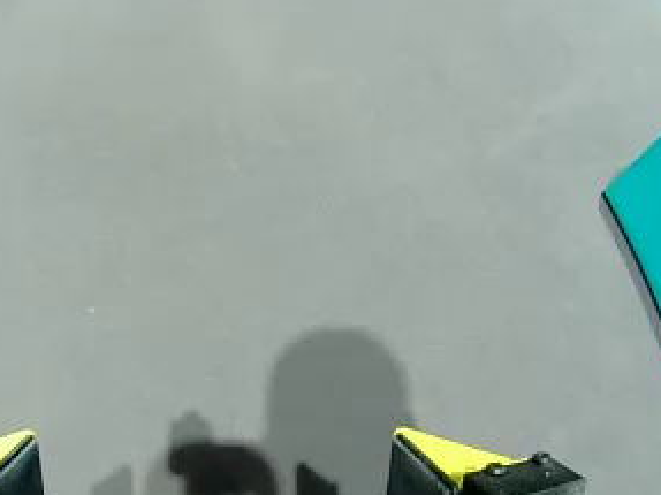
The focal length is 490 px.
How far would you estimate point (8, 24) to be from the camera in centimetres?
32.7

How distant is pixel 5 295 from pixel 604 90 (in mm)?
493

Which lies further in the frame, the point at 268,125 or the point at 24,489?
the point at 268,125

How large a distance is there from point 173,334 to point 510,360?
195 millimetres

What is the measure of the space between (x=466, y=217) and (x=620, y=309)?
13.3 cm

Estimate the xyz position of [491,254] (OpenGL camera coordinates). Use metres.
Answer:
(0.102, -0.004, -0.296)

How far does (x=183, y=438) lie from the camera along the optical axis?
9.12 inches

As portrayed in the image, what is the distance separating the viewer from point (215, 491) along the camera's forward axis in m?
0.224

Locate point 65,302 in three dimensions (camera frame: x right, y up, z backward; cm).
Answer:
(-15.0, -3.1, -24.8)

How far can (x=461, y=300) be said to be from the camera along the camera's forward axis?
0.282 metres

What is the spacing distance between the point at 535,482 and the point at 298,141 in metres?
0.263

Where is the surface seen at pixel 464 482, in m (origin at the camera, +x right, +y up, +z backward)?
(0.028, -0.044, -0.083)

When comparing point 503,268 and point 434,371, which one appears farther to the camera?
point 503,268

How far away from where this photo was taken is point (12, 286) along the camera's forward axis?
246mm

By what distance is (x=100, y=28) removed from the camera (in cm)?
33.0

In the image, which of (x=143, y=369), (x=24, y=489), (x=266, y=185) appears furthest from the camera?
(x=266, y=185)

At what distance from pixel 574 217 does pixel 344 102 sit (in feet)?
0.593

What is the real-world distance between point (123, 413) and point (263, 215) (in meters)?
0.139

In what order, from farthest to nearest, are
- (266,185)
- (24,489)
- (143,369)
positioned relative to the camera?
(266,185), (143,369), (24,489)

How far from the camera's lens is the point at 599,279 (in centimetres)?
30.2

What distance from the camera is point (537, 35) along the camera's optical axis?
387 mm

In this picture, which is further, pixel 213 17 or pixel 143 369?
pixel 213 17

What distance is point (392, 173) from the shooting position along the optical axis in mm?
307
